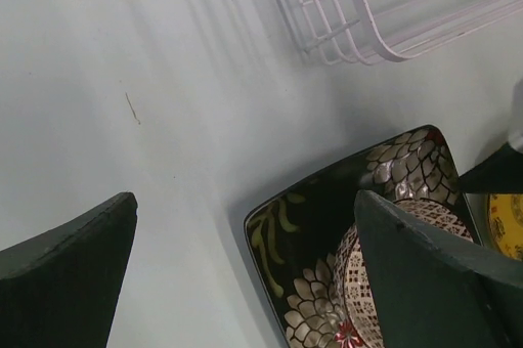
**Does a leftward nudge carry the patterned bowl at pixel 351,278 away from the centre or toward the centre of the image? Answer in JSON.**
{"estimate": "toward the centre"}

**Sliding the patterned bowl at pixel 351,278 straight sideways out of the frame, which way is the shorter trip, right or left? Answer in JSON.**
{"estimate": "right"}

